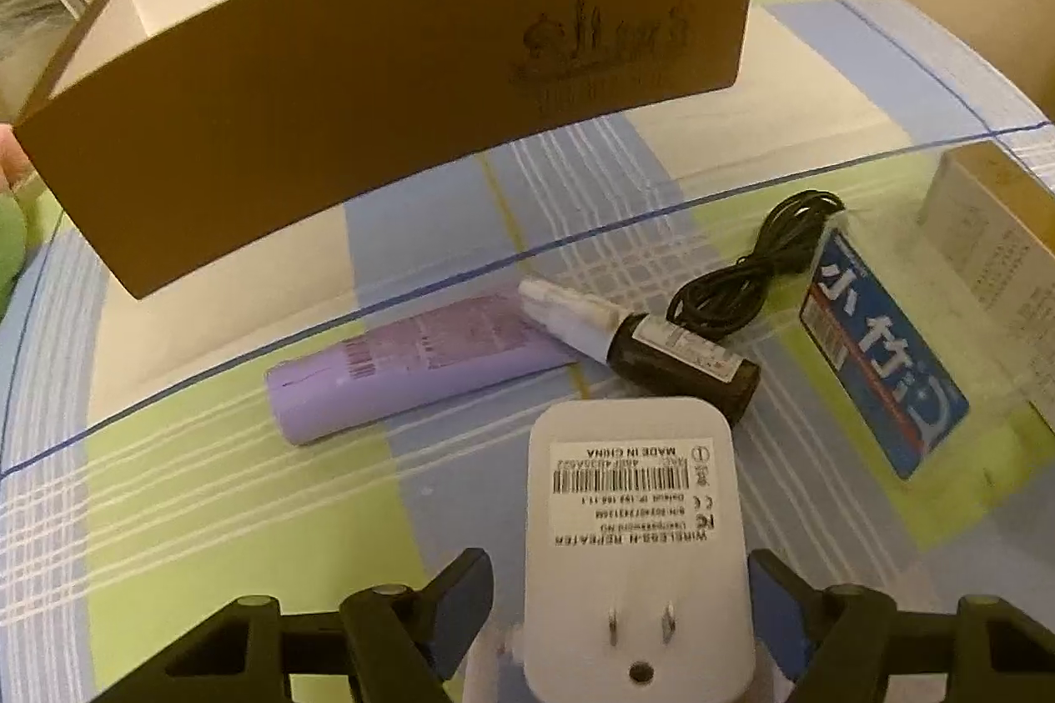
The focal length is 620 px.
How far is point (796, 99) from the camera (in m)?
0.307
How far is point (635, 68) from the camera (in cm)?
27.4
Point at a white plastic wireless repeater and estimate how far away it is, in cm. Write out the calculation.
Position in the image: (637, 604)
Opposite edges: (526, 557), (745, 557)
Apparent size = 745 - 526 = 219 px
Physical size ≈ 4.9 cm
Distance = focal length × physical size / apparent size = 620 × 4.9 / 219 = 13.9 cm
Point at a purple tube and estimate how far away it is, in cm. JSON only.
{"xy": [470, 344], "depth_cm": 21.0}
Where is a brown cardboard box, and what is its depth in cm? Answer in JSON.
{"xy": [207, 111], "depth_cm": 18.6}
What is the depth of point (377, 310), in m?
0.234
